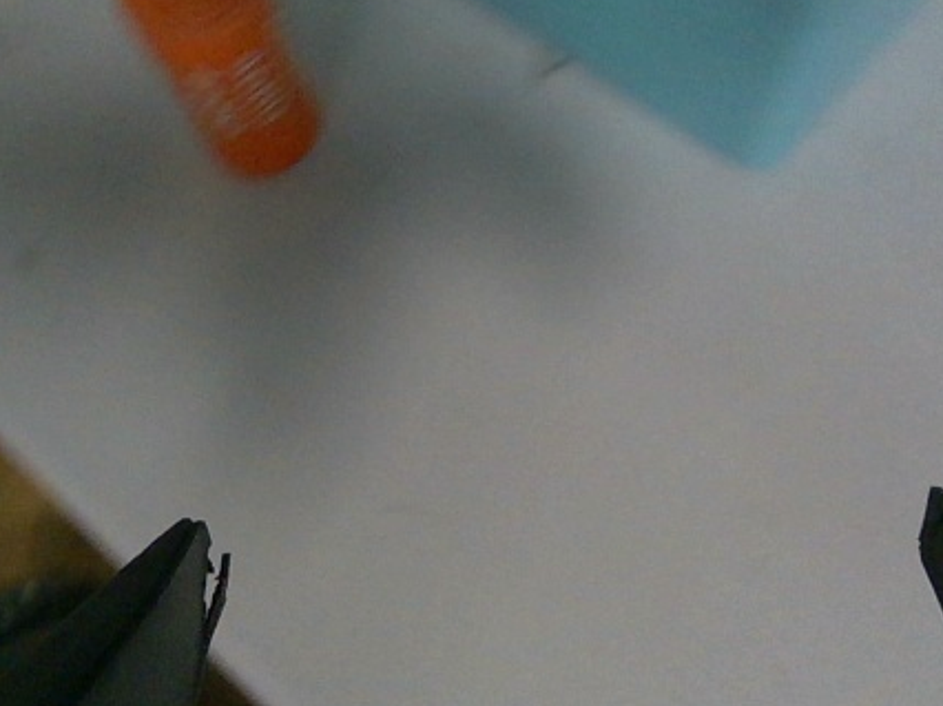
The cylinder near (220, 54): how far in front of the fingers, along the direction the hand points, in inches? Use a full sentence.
The forward distance from the fingertips along the gripper's axis to the cylinder near (220, 54) is 8.4 in.
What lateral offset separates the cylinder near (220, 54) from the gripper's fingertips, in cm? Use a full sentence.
Lining my fingers up with the cylinder near (220, 54) takes a sideways move of 8.6 cm left.
